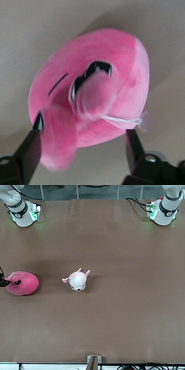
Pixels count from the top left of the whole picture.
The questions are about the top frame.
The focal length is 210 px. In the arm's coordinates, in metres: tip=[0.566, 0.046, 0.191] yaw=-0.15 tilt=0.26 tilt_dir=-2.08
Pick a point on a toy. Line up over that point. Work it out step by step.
Toy: at (90, 89)
Spot straight below the gripper: (86, 120)
Error right in the picture ≈ 0.004 m
Error up in the picture ≈ 0.029 m
Picture right, in the arm's axes = (cos(yaw), sin(yaw)) = (cos(-0.15), sin(-0.15)) = (0.989, -0.149)
Picture up, in the arm's axes = (-sin(yaw), cos(yaw)) = (0.149, 0.989)
Move = error right × picture right + error up × picture up = 0.004 × (0.989, -0.149) + 0.029 × (0.149, 0.989) = (0.008, 0.028) m
Goal = tip + move = (0.566, 0.046) + (0.008, 0.028) = (0.574, 0.074) m
Length of the move = √(0.008² + 0.028²) = 0.029 m
Lined up to begin with (within 0.02 m)? 0.029 ≥ 0.02, so no
